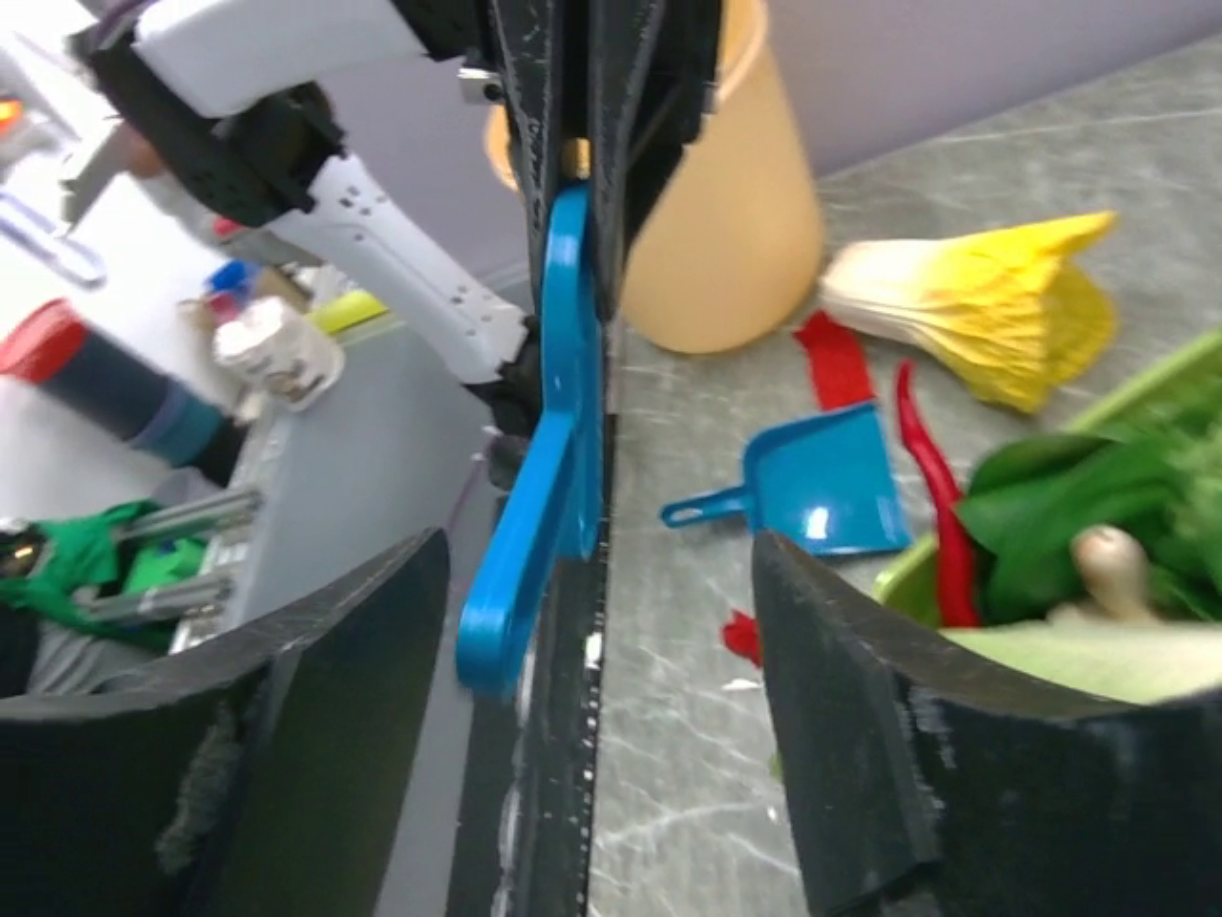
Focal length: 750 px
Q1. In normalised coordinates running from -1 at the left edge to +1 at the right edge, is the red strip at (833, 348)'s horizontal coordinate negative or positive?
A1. positive

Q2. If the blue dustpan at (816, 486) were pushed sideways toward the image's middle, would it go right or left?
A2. left

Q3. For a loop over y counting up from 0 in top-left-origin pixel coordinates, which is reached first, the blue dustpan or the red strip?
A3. the red strip

